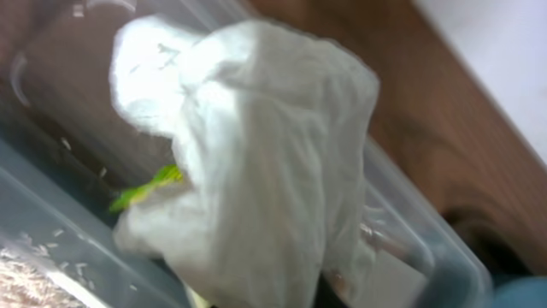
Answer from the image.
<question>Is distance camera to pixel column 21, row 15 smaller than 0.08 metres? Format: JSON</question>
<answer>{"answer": false}</answer>
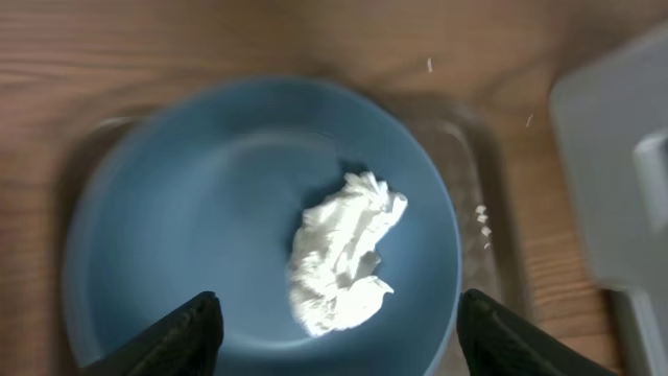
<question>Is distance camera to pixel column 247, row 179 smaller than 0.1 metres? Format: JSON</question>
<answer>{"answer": false}</answer>
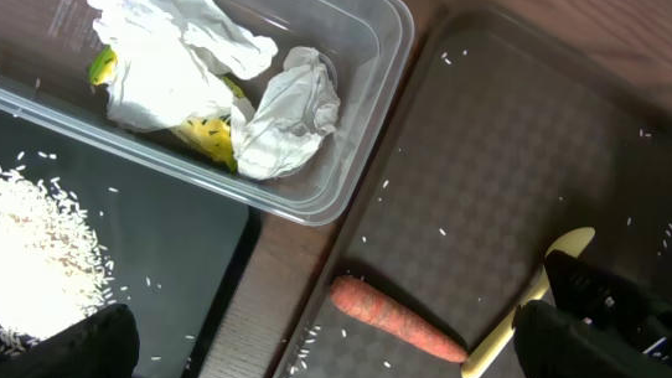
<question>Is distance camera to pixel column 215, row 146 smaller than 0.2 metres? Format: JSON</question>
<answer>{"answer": false}</answer>
